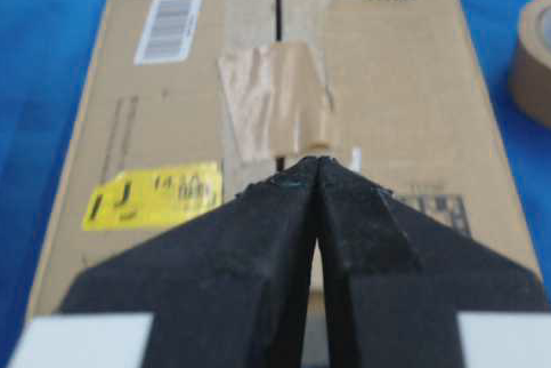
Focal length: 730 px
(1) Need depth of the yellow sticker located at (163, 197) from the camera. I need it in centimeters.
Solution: 31.7 cm
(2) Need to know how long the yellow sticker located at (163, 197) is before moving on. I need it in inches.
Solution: 2.4 in
